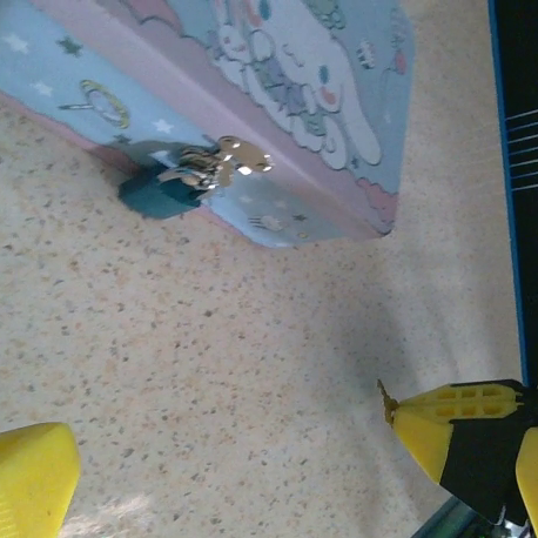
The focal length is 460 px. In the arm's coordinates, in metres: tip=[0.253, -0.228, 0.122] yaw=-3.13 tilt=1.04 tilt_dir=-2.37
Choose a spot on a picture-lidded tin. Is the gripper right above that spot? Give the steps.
Picture-lidded tin: pixel (302, 82)
Spot straight below the gripper: (53, 407)
Offset right in the image ≈ 0.045 m
Offset up in the image ≈ 0.119 m
Image right, in the arm's axes = (cos(yaw), sin(yaw)) = (cos(-3.13), sin(-3.13)) = (-1.000, -0.012)
Image up, in the arm's axes = (-sin(yaw), cos(yaw)) = (0.012, -1.000)
Move = offset right · image right + offset up · image up = 0.045 · (-1.000, -0.012) + 0.119 · (0.012, -1.000) = (-0.044, -0.120) m
New position = tip + move = (0.253, -0.228) + (-0.044, -0.120) = (0.209, -0.348) m
Distance to move = √((-0.044)² + (-0.120)²) = 0.128 m
Lined up (within 0.02 m)? 0.128 ≥ 0.02, so no
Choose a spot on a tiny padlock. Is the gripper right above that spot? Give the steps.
Tiny padlock: pixel (165, 192)
Spot straight below the gripper: (53, 407)
Offset right in the image ≈ 0.023 m
Offset up in the image ≈ 0.082 m
Image right, in the arm's axes = (cos(yaw), sin(yaw)) = (cos(-3.13), sin(-3.13)) = (-1.000, -0.012)
Image up, in the arm's axes = (-sin(yaw), cos(yaw)) = (0.012, -1.000)
Move = offset right · image right + offset up · image up = 0.023 · (-1.000, -0.012) + 0.082 · (0.012, -1.000) = (-0.022, -0.082) m
New position = tip + move = (0.253, -0.228) + (-0.022, -0.082) = (0.231, -0.310) m
Distance to move = √((-0.022)² + (-0.082)²) = 0.085 m
Lined up (within 0.02 m)? 0.085 ≥ 0.02, so no
